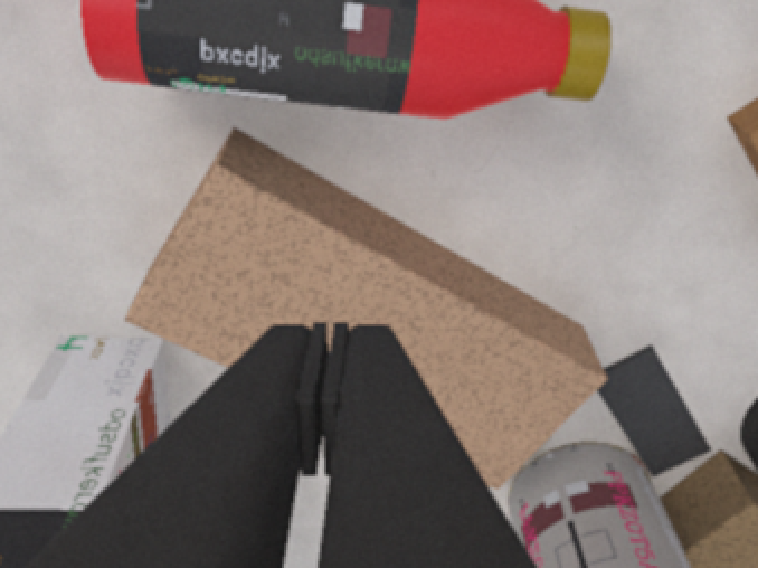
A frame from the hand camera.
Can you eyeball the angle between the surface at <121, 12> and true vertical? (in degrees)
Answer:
Roughly 87 degrees.
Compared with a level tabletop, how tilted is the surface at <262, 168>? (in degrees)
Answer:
Roughly 90 degrees.
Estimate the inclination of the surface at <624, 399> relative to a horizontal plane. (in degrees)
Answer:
Roughly 0 degrees.
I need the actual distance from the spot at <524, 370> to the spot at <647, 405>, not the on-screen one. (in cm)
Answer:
Roughly 9.6 centimeters.
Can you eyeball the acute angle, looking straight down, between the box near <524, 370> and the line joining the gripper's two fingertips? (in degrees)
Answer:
Roughly 34 degrees.
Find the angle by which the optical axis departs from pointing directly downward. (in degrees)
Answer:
Roughly 33 degrees.
